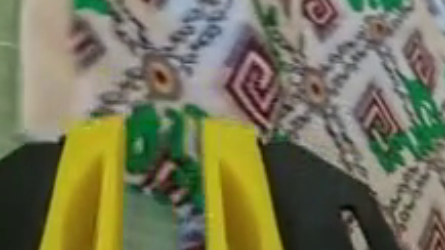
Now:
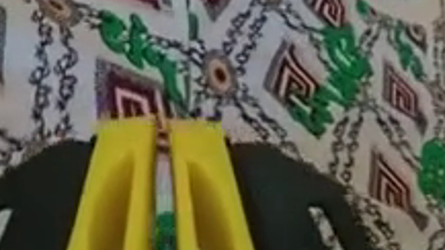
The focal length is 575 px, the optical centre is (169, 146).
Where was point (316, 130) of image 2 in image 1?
[388, 166]
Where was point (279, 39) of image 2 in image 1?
[371, 78]
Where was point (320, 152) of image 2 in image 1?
[387, 187]
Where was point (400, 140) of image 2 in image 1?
out of view
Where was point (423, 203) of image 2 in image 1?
out of view
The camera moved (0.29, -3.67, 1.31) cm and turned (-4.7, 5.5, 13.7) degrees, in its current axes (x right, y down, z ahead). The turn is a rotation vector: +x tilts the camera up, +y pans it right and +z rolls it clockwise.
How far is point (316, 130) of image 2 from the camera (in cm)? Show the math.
In image 1: (388, 166)
Lens distortion: too large to triangulate
Depth by eye ~ 41.9 cm
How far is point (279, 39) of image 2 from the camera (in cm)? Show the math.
In image 1: (371, 78)
Lens distortion: too large to triangulate
Depth by eye ~ 42.9 cm
